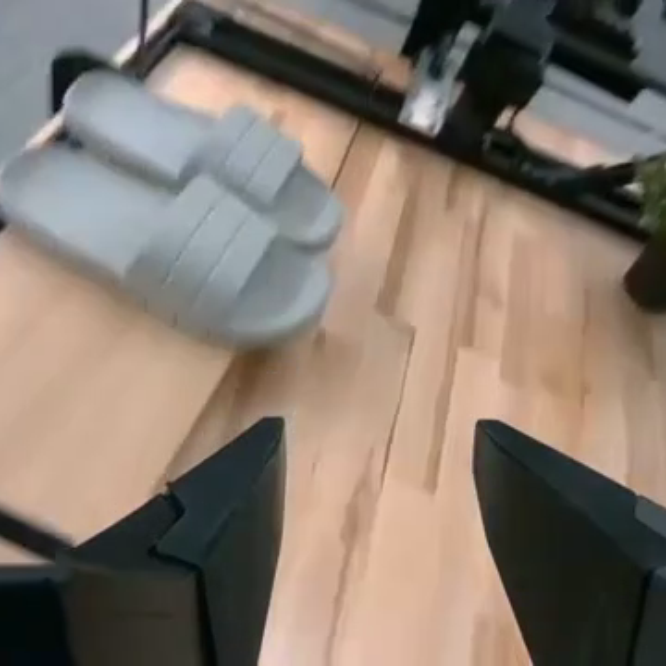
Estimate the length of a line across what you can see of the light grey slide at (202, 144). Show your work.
Physical span ≈ 25.2 cm
Edge pixels: (71, 86), (341, 207)
Span in the image = √((341 − 71)² + (207 − 86)²) = 296 px
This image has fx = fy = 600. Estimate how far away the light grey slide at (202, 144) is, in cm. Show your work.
Distance = focal length × physical span / span in the image = 600 × 25.2 / 296 = 51.1 cm
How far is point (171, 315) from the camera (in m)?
0.430
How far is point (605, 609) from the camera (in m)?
0.065
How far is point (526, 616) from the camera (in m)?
0.085
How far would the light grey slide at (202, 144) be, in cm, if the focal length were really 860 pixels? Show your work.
Distance = focal length × physical span / span in the image = 860 × 25.2 / 296 = 73.2 cm
